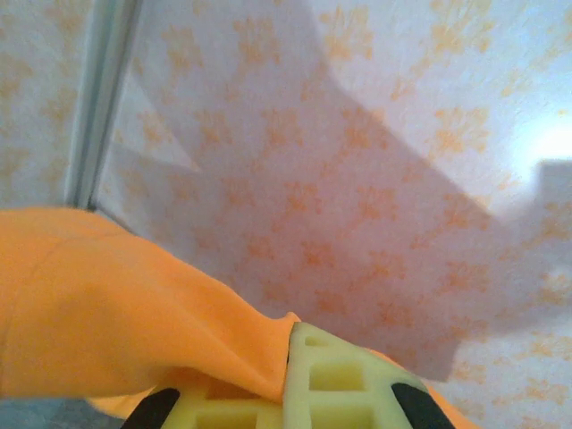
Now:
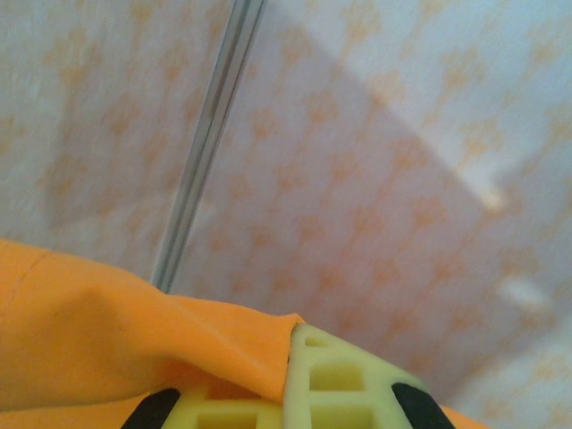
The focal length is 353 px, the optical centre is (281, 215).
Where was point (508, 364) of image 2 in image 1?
[503, 334]
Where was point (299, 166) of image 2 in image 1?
[277, 28]
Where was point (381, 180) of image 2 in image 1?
[402, 70]
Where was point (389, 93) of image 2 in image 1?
out of view
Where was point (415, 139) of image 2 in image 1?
[479, 0]
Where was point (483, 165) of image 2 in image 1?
out of view
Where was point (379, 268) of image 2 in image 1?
[370, 200]
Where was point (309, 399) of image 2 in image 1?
on the gripper
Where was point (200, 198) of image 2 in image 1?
[128, 64]
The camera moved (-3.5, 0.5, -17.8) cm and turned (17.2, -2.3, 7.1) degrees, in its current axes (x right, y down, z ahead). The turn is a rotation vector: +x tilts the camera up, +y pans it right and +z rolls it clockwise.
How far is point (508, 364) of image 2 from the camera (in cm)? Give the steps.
Match in image 1: (503, 334)
Lens distortion: small
Corrected for the turn = (503, 334) rotated by (-17.2, 2.3, -7.1) degrees = (583, 438)
Shift in x = 583 - 508 = 75 px
Pixels from centre = 583 - 281 = 302 px
Depth = (focal length * move right - pixels from centre * move ahead) / shift = (353 * (-3.5) - 302 * (-17.8)) / 75 = (-1235.5 - (-5375.6)) / 75 = 4140.1 / 75 = 55.2 cm
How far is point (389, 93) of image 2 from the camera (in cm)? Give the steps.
Match in image 1: out of view, so can't triangulate
Depth by eye ~ 48.0 cm
